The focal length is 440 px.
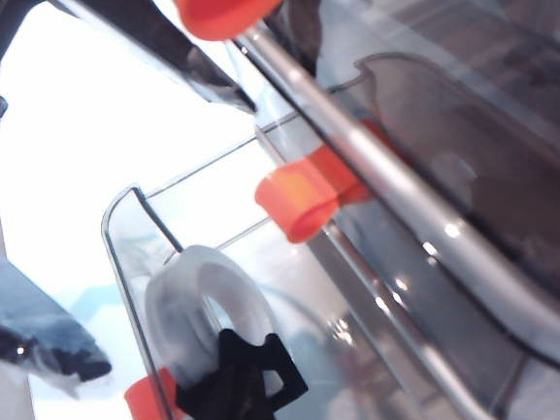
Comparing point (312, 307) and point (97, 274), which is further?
point (97, 274)

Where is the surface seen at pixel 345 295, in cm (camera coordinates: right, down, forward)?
(3.9, 5.1, 26.3)

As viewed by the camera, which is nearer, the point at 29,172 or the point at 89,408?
the point at 89,408

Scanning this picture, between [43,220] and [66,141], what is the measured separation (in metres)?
0.10

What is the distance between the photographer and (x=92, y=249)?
33.2 centimetres

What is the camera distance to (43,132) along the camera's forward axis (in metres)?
0.44

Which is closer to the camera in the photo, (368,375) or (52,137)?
(368,375)

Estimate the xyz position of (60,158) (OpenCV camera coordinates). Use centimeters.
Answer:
(-20.0, -4.7, 40.7)

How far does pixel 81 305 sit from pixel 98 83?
10.35 inches

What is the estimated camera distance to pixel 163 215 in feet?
1.10

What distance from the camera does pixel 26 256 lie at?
0.34 m

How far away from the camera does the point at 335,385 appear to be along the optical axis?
23.4cm

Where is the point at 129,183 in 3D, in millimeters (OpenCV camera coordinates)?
(-124, -22, 366)

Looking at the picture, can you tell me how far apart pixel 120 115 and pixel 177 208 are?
14.4 cm

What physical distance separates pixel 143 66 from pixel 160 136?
0.392 feet

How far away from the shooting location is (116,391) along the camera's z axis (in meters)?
0.26

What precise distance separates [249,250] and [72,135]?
23.9cm

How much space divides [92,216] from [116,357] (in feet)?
0.41

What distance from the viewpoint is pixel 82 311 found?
0.30m

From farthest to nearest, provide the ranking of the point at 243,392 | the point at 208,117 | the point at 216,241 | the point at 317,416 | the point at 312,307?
1. the point at 208,117
2. the point at 216,241
3. the point at 312,307
4. the point at 317,416
5. the point at 243,392

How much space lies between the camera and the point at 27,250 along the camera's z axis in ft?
1.14

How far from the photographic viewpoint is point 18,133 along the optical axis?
0.45 metres

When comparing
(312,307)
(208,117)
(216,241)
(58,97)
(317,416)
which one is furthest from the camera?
(58,97)
